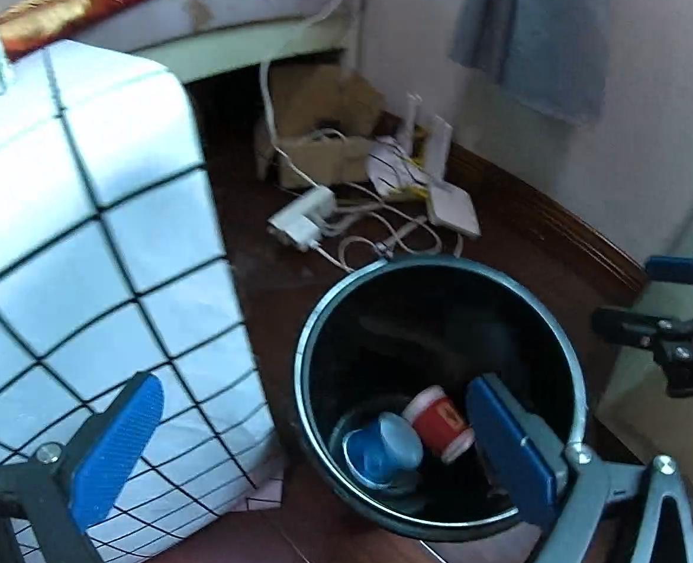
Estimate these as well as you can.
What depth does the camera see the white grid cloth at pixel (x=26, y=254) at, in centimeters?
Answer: Around 8.7 cm
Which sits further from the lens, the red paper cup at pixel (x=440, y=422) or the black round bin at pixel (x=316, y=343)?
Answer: The red paper cup
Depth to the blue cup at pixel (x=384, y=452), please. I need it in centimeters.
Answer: Around 34.2 cm
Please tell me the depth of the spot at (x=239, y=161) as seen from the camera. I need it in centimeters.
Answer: Around 86.6 cm
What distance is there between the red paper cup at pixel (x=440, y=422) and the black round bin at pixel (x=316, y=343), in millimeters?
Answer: Around 189 mm
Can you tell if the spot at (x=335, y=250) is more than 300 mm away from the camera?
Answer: Yes
